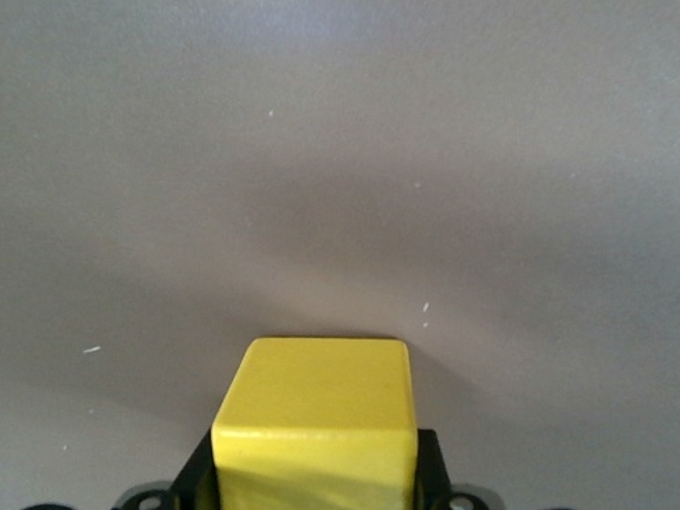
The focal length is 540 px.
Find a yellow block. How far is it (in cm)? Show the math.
Location: (315, 431)
Opposite edges: (216, 458), (416, 463)
Apparent size = sqrt((416 - 216)**2 + (463 - 458)**2) = 200 px
Real size ~ 4.8 cm
Depth = focal length * real size / apparent size = 540 * 4.8 / 200 = 13.0 cm
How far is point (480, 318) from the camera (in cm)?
16.4
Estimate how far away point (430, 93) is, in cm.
14.3
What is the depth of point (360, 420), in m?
0.131
